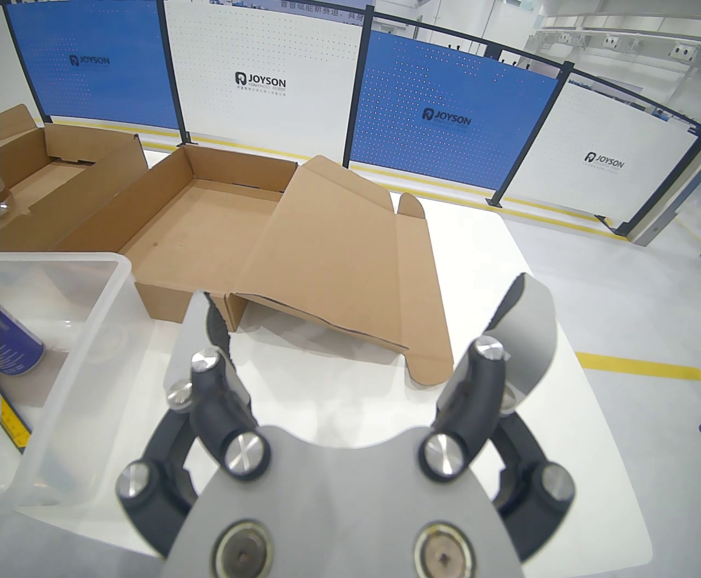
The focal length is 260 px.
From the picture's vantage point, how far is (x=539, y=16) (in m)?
2.05

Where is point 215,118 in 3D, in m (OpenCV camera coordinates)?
(-1.166, -1.382, 2.186)

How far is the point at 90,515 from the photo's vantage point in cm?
17.3

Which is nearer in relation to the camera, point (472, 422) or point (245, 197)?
point (472, 422)

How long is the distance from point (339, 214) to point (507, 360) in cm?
36.7

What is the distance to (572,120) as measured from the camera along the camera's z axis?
6.329ft

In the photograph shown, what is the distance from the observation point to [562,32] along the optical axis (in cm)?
206.7

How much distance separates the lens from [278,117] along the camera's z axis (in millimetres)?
2159

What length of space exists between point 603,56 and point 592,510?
132.52 inches

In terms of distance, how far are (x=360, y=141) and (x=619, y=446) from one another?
2517 millimetres

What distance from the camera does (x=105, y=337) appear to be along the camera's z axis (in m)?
0.21

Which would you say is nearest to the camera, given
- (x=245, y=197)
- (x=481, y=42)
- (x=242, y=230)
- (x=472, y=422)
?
(x=472, y=422)

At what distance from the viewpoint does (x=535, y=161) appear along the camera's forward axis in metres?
2.19

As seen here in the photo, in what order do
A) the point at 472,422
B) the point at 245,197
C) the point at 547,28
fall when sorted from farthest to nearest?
the point at 547,28 → the point at 245,197 → the point at 472,422

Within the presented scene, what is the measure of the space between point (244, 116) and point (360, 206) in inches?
90.28

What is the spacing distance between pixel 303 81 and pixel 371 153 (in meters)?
0.77

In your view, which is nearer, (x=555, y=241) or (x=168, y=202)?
(x=168, y=202)

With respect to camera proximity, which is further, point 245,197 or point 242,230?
point 245,197

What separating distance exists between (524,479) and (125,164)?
25.29 inches

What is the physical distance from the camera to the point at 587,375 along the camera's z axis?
4.133 ft

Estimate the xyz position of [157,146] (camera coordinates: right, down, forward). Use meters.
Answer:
(-1.666, -1.138, 2.164)

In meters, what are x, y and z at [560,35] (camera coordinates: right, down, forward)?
(1.842, -2.132, 2.064)

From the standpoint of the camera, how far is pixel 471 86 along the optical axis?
6.135 ft
